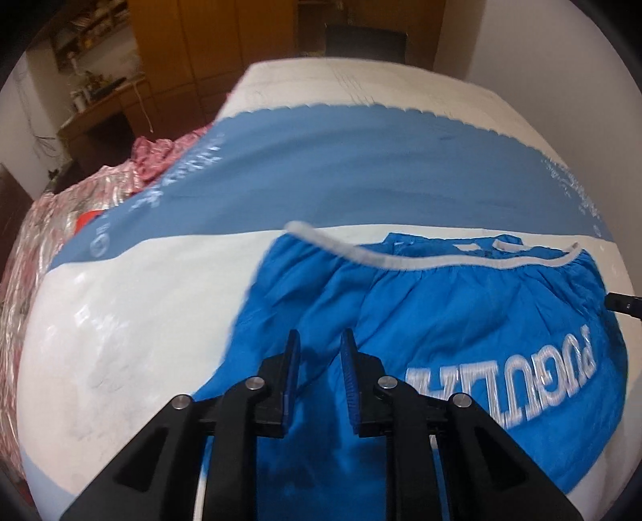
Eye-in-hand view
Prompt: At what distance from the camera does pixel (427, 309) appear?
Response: Around 6.1 inches

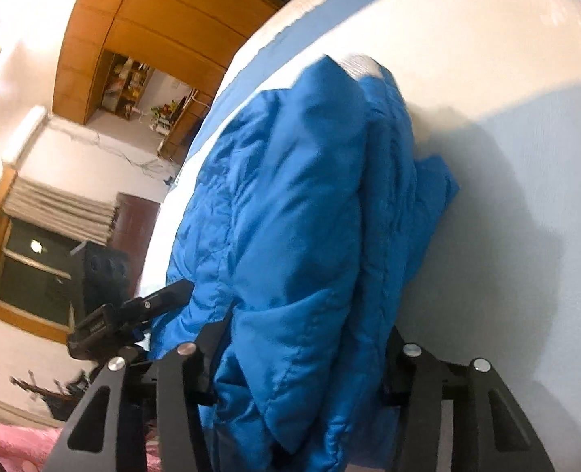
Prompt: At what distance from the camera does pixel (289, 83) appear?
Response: Around 13.8 inches

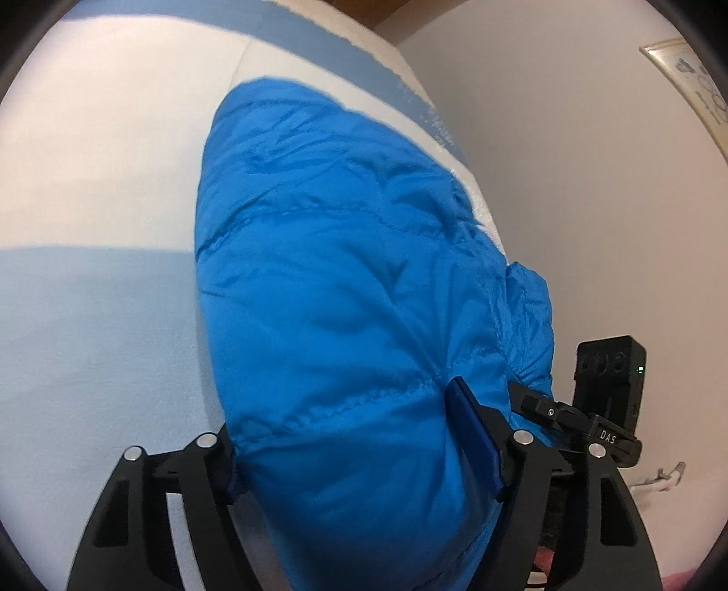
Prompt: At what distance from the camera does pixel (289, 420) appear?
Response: Around 2.9 inches

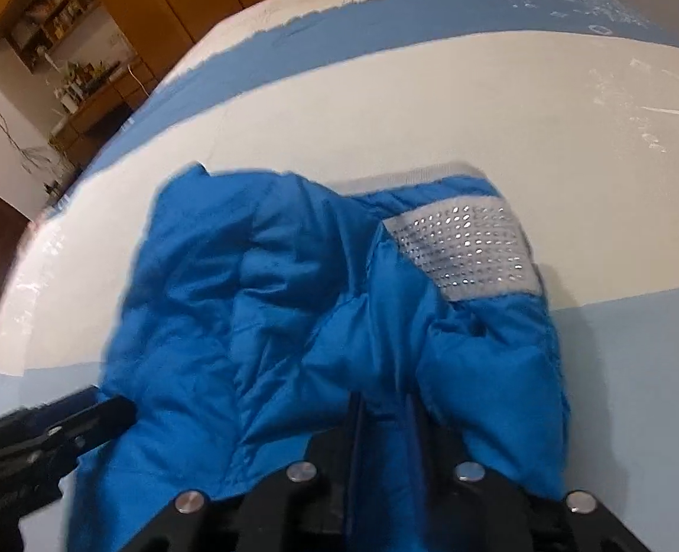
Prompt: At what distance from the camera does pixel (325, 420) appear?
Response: Around 4.8 inches

